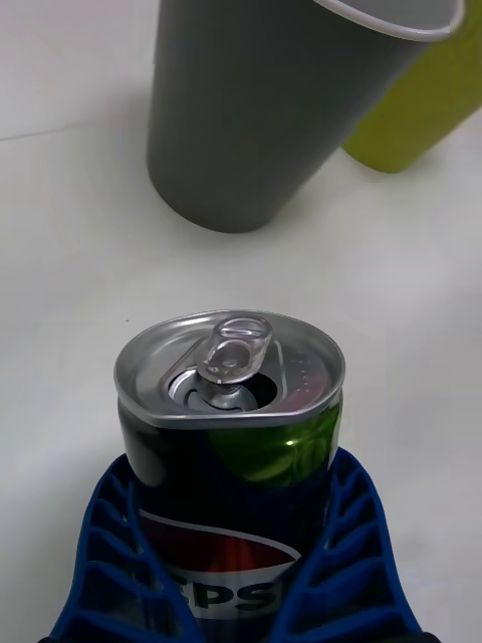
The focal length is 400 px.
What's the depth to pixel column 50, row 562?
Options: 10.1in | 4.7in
10.1in
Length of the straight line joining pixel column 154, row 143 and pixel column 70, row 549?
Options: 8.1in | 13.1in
13.1in
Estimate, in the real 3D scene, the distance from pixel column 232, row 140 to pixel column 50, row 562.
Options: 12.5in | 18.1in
12.5in
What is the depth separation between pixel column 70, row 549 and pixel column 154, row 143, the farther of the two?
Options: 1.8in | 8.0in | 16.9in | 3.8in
3.8in
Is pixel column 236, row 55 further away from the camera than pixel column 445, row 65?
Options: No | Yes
No
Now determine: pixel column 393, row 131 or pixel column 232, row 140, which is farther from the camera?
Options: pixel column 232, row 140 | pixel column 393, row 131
pixel column 393, row 131
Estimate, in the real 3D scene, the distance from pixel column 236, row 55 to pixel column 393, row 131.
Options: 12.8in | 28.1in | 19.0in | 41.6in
12.8in
